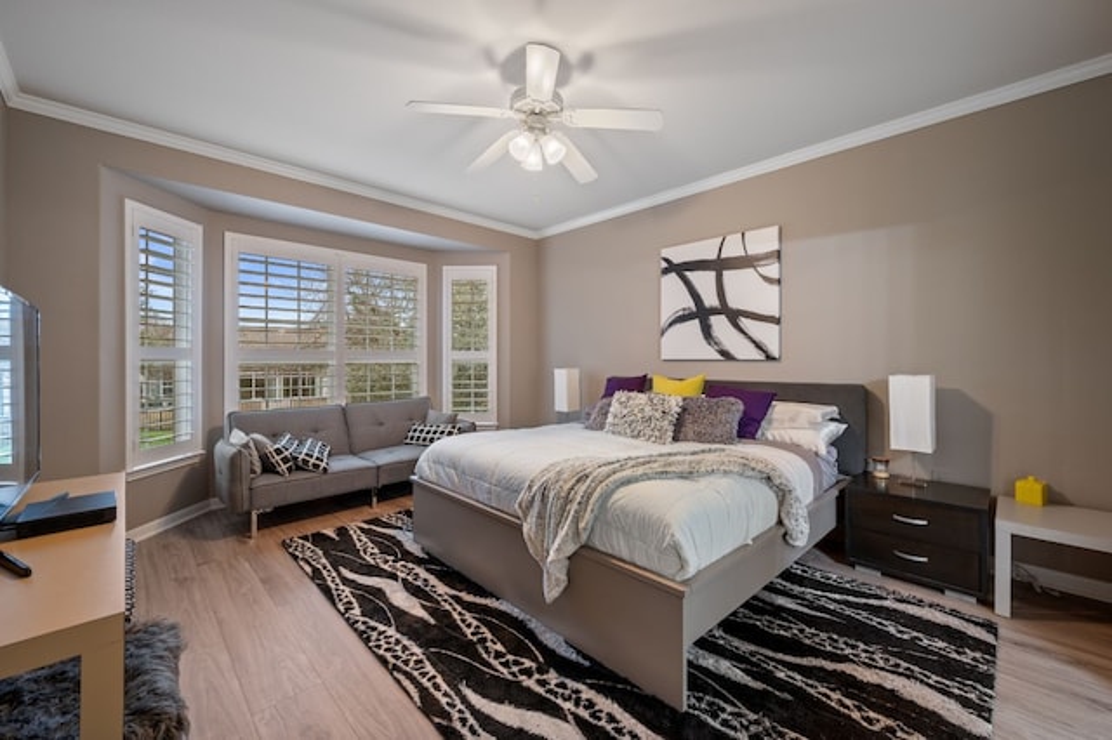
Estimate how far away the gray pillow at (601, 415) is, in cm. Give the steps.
Edges: (614, 394), (586, 428)
True size ≈ 35.9 cm
Apparent size = √((614 − 586)² + (428 − 394)²) = 44 px
Focal length ≈ 450 px
Distance = focal length × true size / apparent size = 450 × 35.9 / 44 = 367.2 cm
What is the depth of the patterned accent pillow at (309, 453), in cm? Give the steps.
Edges: (293, 455), (330, 455)
True size ≈ 29.6 cm
Apparent size = 330 − 293 = 37 px
Distance = focal length × true size / apparent size = 450 × 29.6 / 37 = 360.0 cm
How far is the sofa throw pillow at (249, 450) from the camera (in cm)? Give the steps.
Edges: (231, 429), (261, 473)
True size ≈ 39.2 cm
Apparent size = √((261 − 231)² + (473 − 429)²) = 53 px
Distance = focal length × true size / apparent size = 450 × 39.2 / 53 = 332.8 cm
